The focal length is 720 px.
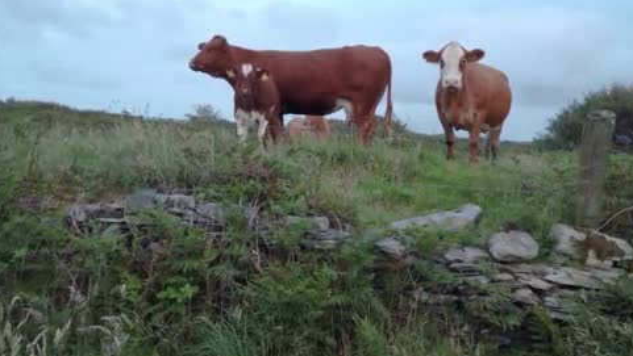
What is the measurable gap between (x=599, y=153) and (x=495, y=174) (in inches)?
116

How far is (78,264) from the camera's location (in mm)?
5370

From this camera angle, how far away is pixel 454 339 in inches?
205

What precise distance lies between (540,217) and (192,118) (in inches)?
279

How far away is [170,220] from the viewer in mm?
5568

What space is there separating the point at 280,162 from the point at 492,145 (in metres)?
7.94

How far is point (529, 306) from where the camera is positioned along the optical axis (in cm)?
530

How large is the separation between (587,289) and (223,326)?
2698 millimetres

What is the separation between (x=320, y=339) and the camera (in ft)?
16.8

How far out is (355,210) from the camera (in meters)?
6.48

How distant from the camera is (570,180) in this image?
277 inches

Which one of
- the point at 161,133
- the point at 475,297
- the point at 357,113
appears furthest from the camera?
the point at 357,113

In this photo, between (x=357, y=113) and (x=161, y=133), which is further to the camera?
(x=357, y=113)

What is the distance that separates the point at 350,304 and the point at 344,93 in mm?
7270

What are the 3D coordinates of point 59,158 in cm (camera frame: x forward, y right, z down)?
(709, -250, -19)

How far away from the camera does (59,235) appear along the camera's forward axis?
5.45 m

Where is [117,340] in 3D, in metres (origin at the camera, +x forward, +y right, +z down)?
(4.49, -1.22, 1.01)

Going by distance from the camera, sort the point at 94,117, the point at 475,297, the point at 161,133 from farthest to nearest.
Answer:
the point at 94,117
the point at 161,133
the point at 475,297

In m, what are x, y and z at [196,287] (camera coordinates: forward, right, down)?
(5.26, -0.87, 0.79)

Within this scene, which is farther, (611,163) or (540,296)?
(611,163)

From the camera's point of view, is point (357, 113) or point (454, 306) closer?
point (454, 306)

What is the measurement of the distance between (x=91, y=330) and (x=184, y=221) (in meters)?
1.29

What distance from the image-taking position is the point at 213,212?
593cm
